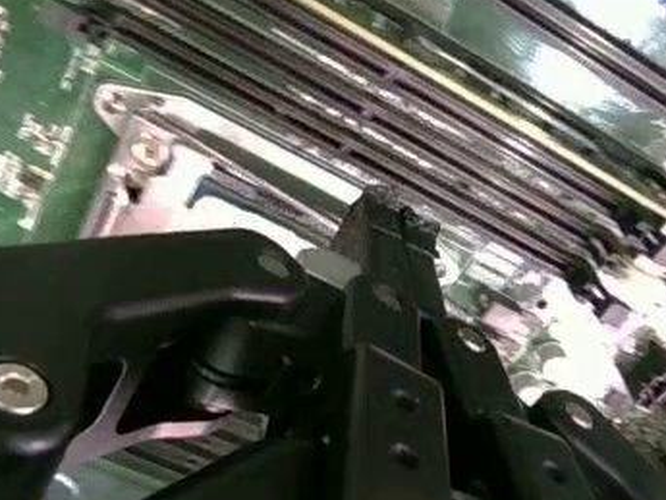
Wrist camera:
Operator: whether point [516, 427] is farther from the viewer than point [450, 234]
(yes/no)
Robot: no
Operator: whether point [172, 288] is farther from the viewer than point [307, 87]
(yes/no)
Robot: no
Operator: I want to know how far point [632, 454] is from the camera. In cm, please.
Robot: 11.2cm
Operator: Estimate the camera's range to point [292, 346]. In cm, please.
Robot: 10.8cm
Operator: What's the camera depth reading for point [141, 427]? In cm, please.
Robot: 9.9cm
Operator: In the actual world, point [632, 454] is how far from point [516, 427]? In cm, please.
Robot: 2.7cm
